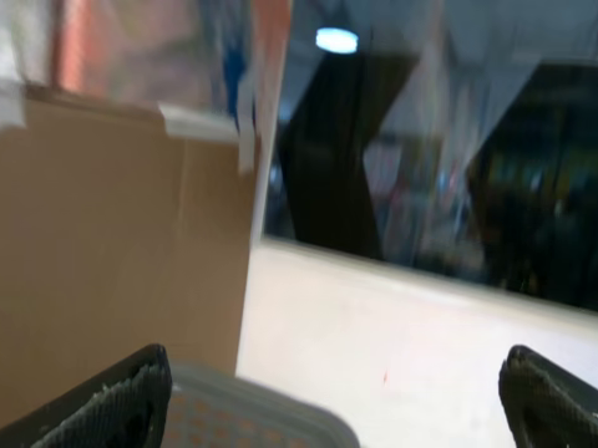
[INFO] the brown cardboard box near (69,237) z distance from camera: 54.6 centimeters.
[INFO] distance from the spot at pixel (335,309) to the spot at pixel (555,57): 62.1 centimeters.
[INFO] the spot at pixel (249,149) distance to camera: 85.6 centimeters.
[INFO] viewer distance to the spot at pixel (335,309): 83.8 centimeters.
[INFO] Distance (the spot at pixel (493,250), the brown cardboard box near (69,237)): 68.3 centimeters.
